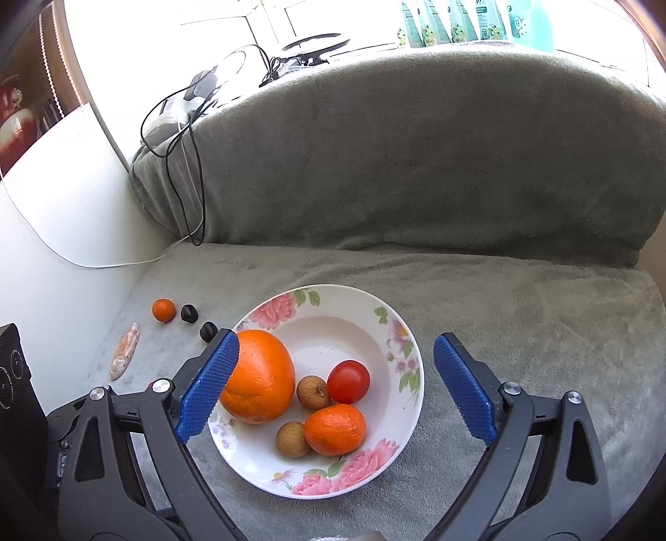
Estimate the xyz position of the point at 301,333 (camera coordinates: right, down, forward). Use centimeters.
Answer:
(-3.0, 6.4, 22.5)

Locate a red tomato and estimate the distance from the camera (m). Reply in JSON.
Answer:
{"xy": [348, 381], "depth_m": 0.161}

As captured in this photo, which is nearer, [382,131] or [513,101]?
[513,101]

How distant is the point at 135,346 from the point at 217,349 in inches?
13.54

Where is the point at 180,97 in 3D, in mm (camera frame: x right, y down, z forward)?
(-260, -280, 308)

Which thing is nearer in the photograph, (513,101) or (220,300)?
(513,101)

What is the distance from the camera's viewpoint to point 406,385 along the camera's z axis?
0.151 m

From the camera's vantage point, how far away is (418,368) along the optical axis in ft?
0.497

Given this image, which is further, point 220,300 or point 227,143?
point 220,300

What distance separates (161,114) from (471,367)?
0.519m

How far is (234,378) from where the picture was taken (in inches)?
5.85

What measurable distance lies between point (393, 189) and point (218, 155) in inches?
8.39

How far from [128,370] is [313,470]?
1.043 feet

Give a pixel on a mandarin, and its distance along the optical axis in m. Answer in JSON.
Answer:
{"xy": [334, 429], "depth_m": 0.131}

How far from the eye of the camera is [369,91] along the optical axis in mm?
172

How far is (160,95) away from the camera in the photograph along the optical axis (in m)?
0.382

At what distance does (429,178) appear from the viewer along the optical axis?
21.4 centimetres

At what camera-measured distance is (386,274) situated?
25.1cm

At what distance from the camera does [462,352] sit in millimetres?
88

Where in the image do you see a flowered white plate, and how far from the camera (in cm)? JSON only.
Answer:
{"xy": [354, 291], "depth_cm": 21.2}
